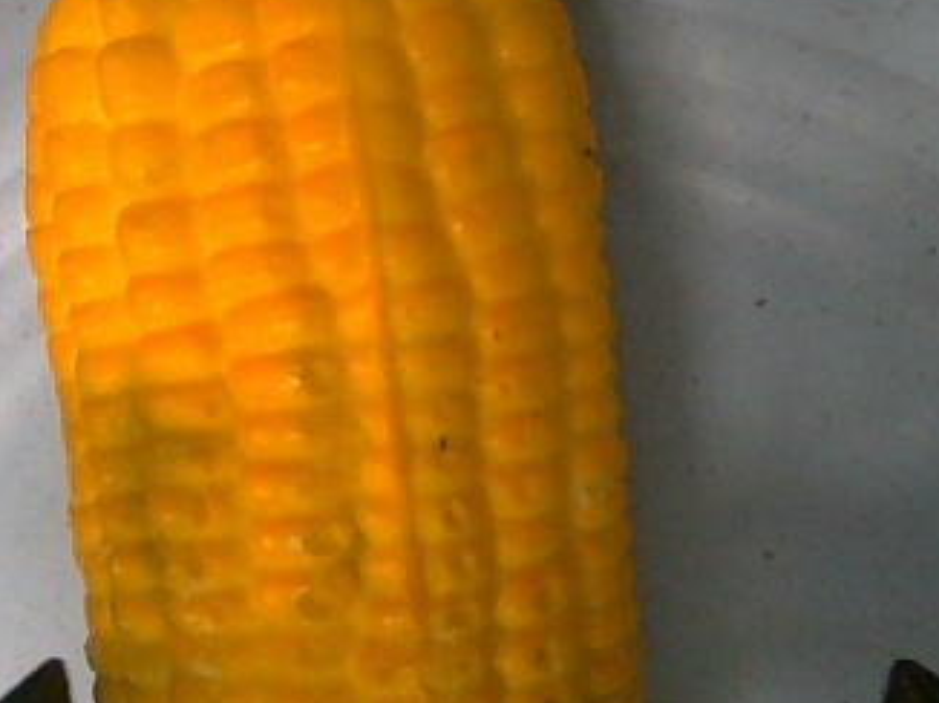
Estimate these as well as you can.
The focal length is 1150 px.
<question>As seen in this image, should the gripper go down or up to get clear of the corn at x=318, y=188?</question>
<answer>down</answer>
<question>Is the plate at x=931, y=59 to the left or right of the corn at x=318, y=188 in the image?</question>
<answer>right</answer>
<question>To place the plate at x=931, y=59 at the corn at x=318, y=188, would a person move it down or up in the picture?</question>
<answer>down</answer>
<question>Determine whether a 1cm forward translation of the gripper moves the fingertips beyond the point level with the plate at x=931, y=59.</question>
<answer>no</answer>
